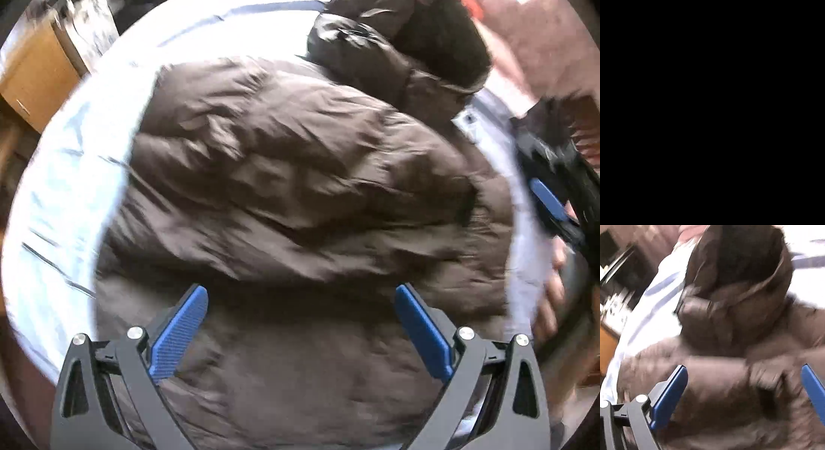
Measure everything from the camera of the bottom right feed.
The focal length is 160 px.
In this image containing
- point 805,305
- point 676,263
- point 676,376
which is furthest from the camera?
point 676,263

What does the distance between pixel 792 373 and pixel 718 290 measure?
0.795 feet

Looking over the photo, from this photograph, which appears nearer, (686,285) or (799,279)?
(799,279)

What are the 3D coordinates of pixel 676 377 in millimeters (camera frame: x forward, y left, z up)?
(105, 26, -28)

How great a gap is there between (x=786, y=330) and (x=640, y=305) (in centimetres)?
64.4

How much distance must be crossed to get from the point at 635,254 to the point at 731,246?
157.4 cm

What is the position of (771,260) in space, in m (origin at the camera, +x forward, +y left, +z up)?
(0.270, -0.116, 0.158)

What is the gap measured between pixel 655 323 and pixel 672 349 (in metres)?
0.212

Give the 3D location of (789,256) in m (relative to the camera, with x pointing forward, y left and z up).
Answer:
(0.232, -0.138, 0.150)

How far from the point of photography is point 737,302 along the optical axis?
0.823ft

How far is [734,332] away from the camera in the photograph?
25.9 cm

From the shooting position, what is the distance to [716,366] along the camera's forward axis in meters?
0.207

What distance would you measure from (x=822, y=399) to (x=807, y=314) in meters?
0.220

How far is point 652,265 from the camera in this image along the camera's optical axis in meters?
1.489

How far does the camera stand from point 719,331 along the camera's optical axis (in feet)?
0.871

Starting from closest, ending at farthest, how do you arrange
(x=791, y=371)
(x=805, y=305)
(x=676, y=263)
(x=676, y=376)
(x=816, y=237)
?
(x=676, y=376) → (x=791, y=371) → (x=805, y=305) → (x=816, y=237) → (x=676, y=263)

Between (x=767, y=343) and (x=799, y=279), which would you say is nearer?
(x=767, y=343)

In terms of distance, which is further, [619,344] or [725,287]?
[619,344]

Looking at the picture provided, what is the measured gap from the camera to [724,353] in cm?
27.9

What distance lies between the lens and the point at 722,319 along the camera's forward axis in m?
0.258

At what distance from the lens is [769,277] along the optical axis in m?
0.291

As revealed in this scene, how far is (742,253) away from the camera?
0.309m

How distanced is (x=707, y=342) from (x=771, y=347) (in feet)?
0.390
